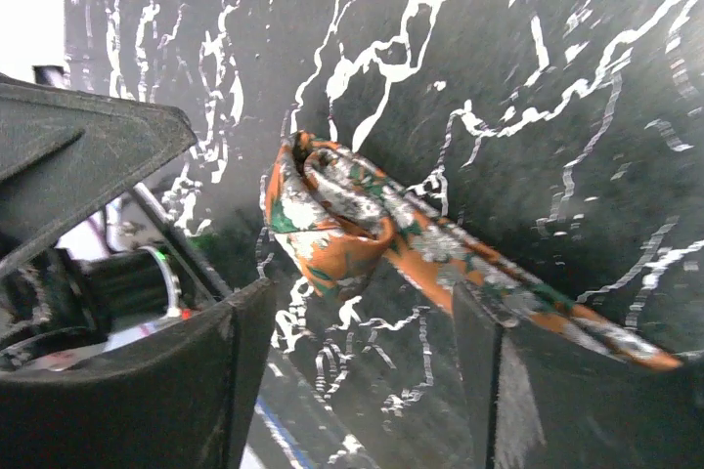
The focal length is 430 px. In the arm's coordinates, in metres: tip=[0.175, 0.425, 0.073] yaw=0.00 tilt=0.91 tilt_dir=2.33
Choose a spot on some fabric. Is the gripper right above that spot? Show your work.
Fabric: pixel (347, 220)
Spot straight below the gripper: (421, 264)
Gap right in the picture ≈ -0.024 m
Gap up in the picture ≈ 0.018 m
Picture right, in the arm's axes = (cos(yaw), sin(yaw)) = (cos(0.00), sin(0.00)) = (1.000, 0.000)
Picture up, in the arm's axes = (-sin(yaw), cos(yaw)) = (0.000, 1.000)
Move = gap right · picture right + gap up · picture up = -0.024 · (1.000, 0.000) + 0.018 · (0.000, 1.000) = (-0.024, 0.018) m
Goal = tip + move = (0.175, 0.425) + (-0.024, 0.018) = (0.151, 0.443) m
Length of the move = √((-0.024)² + 0.018²) = 0.030 m
Lined up (within 0.02 m)? 0.030 ≥ 0.02, so no
